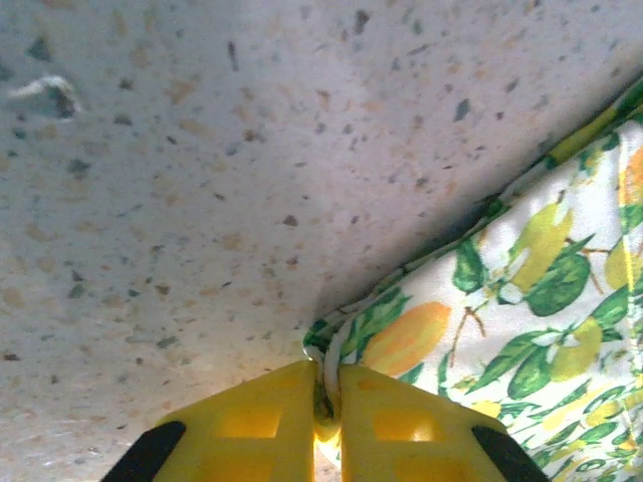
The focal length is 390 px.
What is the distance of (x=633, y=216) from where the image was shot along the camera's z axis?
10.5cm

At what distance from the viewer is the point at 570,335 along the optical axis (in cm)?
12.7

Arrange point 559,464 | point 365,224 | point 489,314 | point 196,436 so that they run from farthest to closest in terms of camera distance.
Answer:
point 559,464
point 489,314
point 365,224
point 196,436

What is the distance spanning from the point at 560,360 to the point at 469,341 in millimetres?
48

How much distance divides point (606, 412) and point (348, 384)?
0.579 ft

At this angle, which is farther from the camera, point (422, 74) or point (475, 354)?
point (475, 354)

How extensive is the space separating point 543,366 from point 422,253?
74 millimetres

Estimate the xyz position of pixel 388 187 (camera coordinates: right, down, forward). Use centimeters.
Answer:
(1.3, -1.1, 7.8)

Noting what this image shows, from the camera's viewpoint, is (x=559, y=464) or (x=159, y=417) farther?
(x=559, y=464)

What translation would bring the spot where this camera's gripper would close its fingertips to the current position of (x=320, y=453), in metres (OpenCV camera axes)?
(-0.001, 0.032, 0.027)

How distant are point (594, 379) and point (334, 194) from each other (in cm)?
14.2

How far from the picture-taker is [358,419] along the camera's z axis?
0.065 meters

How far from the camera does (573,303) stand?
0.118m

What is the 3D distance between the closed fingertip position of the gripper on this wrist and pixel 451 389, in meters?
0.047

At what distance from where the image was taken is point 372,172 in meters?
0.075

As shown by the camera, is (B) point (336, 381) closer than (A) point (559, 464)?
Yes

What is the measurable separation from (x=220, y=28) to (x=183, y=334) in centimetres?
5.6

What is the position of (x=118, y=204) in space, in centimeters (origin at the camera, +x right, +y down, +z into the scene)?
(-3.2, -0.6, 6.0)

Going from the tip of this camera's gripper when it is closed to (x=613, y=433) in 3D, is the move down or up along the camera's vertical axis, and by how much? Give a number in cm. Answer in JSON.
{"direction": "down", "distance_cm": 7.2}

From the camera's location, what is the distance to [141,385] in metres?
0.080

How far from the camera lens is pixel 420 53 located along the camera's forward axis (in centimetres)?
6.6

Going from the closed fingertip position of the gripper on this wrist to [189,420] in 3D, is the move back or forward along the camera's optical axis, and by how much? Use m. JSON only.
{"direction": "back", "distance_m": 0.028}

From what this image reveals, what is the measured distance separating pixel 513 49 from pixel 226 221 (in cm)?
6.2

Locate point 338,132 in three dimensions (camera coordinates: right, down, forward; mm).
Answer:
(3, -19, 68)

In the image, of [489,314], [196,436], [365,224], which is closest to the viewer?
[196,436]

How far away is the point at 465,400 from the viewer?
0.407 ft

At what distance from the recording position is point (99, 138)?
0.055 meters
